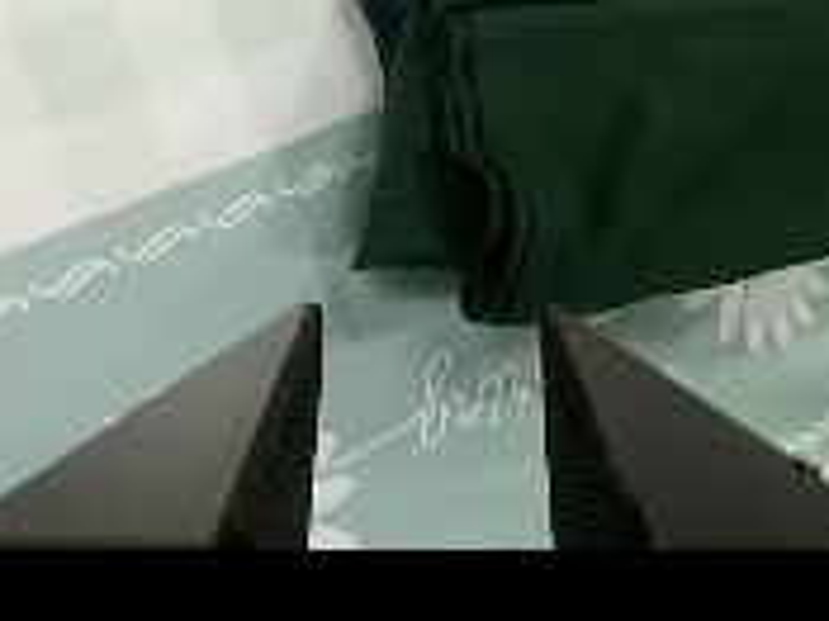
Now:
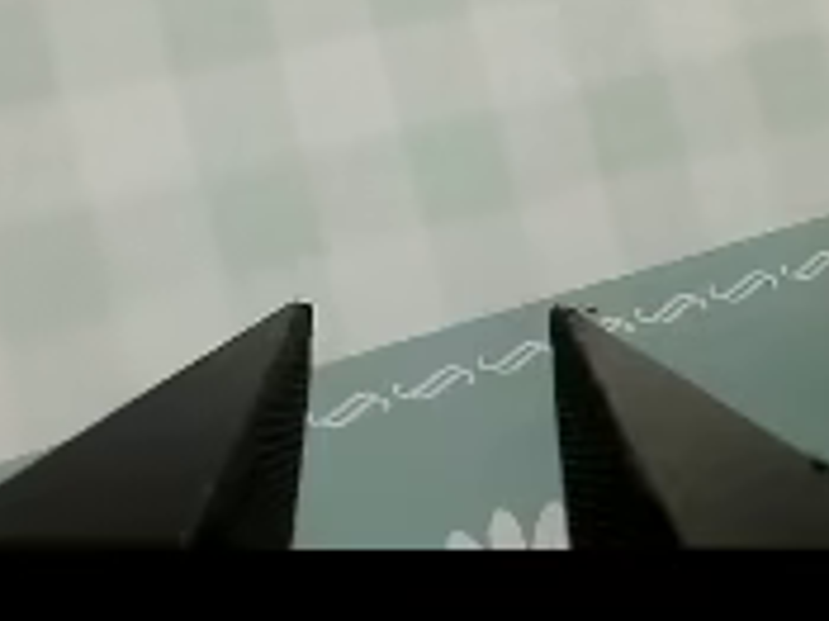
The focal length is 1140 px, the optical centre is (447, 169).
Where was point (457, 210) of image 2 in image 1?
[76, 106]
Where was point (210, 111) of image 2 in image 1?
out of view
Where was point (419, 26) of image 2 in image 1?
out of view
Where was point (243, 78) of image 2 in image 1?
out of view
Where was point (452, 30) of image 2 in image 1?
out of view
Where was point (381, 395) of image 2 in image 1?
[15, 299]
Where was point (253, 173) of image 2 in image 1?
out of view
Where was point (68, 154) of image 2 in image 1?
out of view
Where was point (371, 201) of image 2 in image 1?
out of view
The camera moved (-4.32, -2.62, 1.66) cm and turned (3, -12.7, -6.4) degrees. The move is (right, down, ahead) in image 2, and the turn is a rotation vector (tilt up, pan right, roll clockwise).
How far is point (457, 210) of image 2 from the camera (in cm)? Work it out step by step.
Same point in image 1: (76, 106)
Lens distortion: small
With the camera's turn undone = (76, 106) rotated by (-3, 12.7, 6.4) degrees = (346, 142)
Parallax in x = 346 - 457 = -111 px
Pixels from centre = 346 - 447 = -101 px
Depth = (focal length × move right - pixels from centre × move ahead) / parallax = (1140 × (-4.32) - (-101) × 1.66) / (-111) = (-4924.8 - (-167.66)) / (-111) = -4757.14 / (-111) = 42.9 cm
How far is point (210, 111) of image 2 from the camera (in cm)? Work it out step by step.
Same point in image 1: out of view, so can't triangulate
Estimated depth ≈ 40.9 cm
